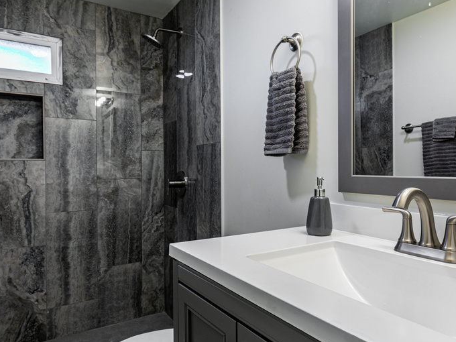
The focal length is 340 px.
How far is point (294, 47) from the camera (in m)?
1.274
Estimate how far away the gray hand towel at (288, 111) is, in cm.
121.9
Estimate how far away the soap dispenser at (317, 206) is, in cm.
106.4
